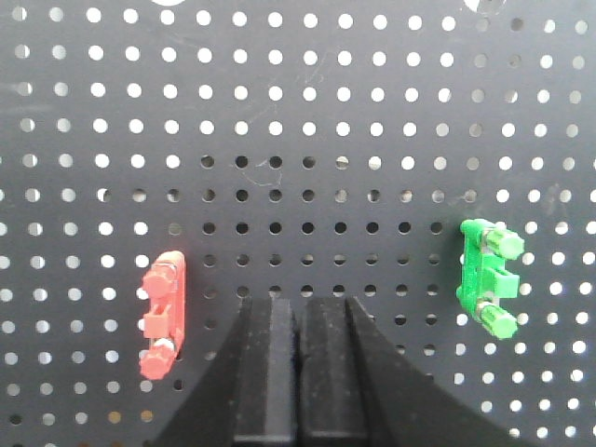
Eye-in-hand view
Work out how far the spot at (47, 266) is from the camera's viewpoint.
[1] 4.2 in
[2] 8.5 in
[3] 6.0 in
2
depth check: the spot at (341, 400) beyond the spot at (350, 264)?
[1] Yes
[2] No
2
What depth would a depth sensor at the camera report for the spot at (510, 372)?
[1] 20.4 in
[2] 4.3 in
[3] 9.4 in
3
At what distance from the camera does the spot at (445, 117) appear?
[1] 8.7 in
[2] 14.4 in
1
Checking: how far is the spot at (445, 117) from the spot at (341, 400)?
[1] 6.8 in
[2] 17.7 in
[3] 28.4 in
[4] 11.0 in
1
